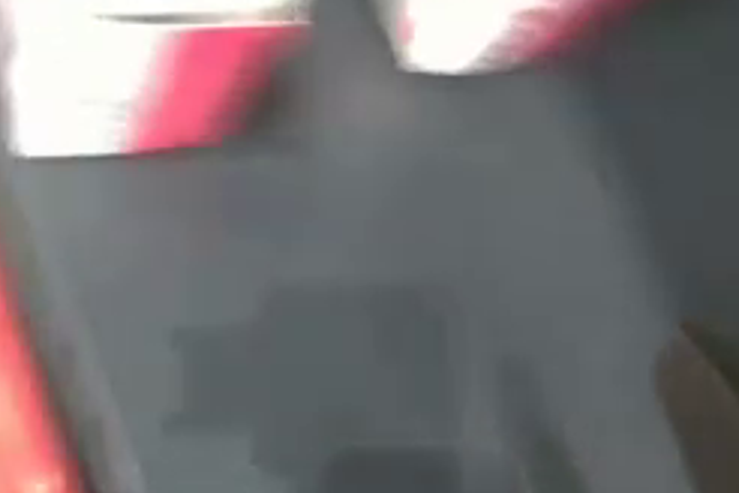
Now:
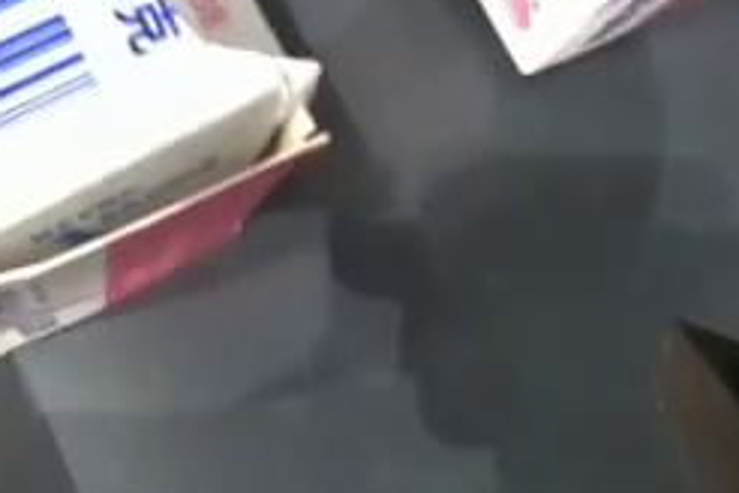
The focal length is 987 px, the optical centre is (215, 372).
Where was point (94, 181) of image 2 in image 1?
out of view
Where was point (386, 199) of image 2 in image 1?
[316, 138]
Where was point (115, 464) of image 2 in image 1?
[124, 256]
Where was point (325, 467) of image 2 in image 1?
[256, 288]
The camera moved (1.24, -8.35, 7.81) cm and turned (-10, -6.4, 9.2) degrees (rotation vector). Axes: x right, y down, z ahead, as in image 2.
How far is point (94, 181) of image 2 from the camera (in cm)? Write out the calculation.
Same point in image 1: out of view, so can't triangulate
Depth by eye: about 9.1 cm
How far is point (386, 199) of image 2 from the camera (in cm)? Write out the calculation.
Same point in image 1: (316, 138)
Lens distortion: small
Corrected for the turn = (316, 138) rotated by (10, 6.4, -9.2) degrees = (382, -83)
Parallax in y = -83 - 199 = -282 px
Pixels from centre = -83 - 372 = -455 px
Depth = (focal length * move down - pixels from centre * move ahead) / parallax = (987 * (-8.35) - (-455) * 7.81) / (-282) = (-8241.45 - (-3553.55)) / (-282) = -4687.9 / (-282) = 16.6 cm
